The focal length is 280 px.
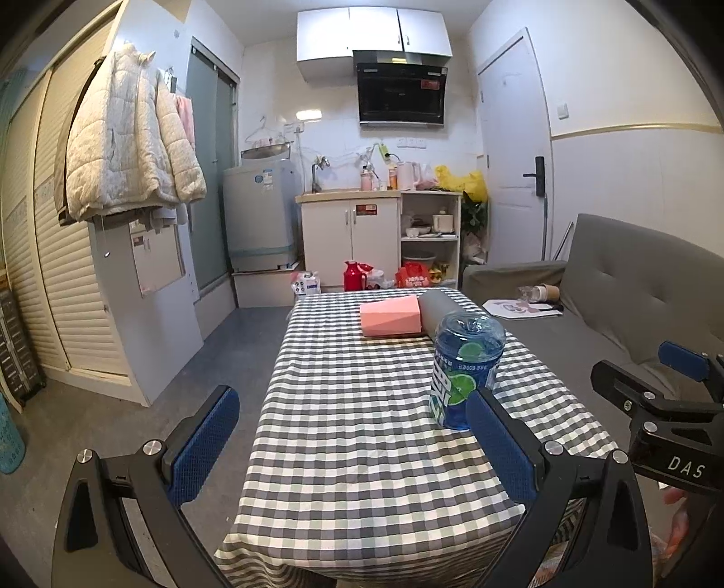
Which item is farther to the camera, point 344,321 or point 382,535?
point 344,321

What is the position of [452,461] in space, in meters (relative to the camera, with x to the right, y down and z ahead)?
(0.095, 0.144, 0.223)

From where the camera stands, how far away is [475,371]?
232 millimetres

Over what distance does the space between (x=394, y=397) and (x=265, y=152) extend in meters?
2.37

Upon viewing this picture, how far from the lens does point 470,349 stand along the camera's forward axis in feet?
0.76

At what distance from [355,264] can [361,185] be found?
701 millimetres

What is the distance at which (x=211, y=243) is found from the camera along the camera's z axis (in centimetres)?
173.9

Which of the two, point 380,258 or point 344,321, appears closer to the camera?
point 344,321

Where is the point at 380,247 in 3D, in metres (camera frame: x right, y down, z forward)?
(0.214, -0.454, 2.007)

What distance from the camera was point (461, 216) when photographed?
2019 millimetres

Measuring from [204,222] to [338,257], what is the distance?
1.00 metres

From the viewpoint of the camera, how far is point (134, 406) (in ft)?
3.11

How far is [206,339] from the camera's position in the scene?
160.9 cm

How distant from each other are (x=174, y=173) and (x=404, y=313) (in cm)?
106.8

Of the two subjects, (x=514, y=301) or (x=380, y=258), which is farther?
(x=380, y=258)

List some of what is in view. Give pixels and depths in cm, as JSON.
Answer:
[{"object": "blue translucent plastic cup", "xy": [464, 371], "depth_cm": 23.5}, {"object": "washing machine", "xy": [260, 217], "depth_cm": 183.9}, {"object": "checked tablecloth", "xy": [353, 407], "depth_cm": 30.9}, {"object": "pink box", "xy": [392, 318], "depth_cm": 44.2}]

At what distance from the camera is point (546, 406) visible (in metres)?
0.26

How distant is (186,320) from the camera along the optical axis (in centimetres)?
137.1
